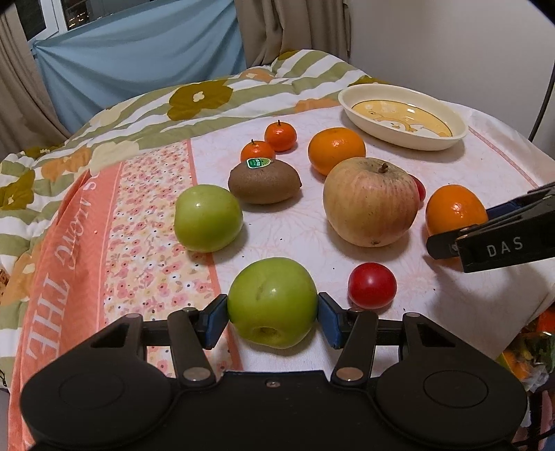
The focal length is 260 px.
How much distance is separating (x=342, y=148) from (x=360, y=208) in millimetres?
96

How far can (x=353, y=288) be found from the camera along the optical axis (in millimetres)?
159

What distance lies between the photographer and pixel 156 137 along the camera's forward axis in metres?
0.71

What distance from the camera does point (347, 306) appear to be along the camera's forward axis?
0.560 feet

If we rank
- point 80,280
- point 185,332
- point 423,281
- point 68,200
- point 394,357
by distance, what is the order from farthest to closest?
point 68,200
point 80,280
point 423,281
point 394,357
point 185,332

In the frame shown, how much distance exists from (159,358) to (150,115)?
987mm

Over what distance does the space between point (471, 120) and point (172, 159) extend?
526 millimetres

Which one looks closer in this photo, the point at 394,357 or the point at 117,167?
the point at 394,357

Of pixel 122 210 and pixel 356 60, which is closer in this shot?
pixel 122 210

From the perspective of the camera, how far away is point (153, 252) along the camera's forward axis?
0.718 ft

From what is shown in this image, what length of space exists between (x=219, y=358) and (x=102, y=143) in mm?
960

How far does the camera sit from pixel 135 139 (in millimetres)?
744

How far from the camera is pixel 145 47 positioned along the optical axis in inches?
38.70

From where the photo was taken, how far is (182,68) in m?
1.17

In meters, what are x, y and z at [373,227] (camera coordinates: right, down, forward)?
(0.066, -0.009, 0.163)

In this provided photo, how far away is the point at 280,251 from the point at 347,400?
158mm

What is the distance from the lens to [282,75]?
105.7cm

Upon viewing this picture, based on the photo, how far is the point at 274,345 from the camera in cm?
13.6

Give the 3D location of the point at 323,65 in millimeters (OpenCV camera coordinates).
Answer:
(225, -794, 959)

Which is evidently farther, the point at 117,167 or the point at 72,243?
the point at 117,167

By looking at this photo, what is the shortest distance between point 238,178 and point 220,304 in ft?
0.41

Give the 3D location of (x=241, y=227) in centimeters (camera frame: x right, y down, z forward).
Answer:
(-2.6, -1.2, 20.7)

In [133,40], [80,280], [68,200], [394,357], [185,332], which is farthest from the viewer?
[133,40]
